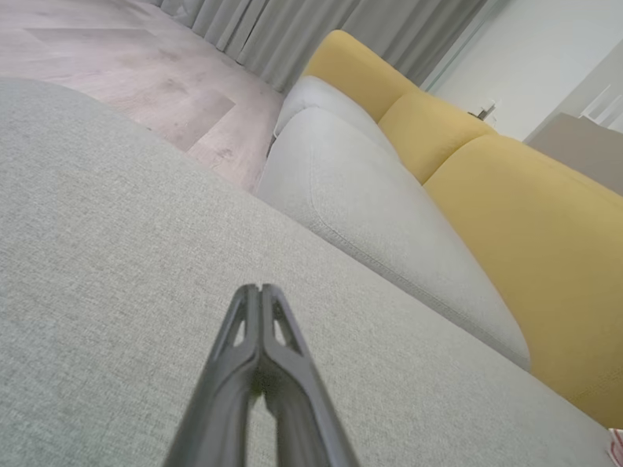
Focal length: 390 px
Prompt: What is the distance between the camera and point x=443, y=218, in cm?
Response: 116.7 cm.

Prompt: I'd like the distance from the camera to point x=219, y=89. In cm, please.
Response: 227.6 cm.

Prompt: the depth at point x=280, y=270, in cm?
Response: 30.5 cm.

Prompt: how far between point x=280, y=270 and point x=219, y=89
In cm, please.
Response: 221.9 cm.

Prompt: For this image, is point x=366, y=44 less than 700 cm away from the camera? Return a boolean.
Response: True

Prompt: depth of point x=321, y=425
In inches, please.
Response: 2.4 in.

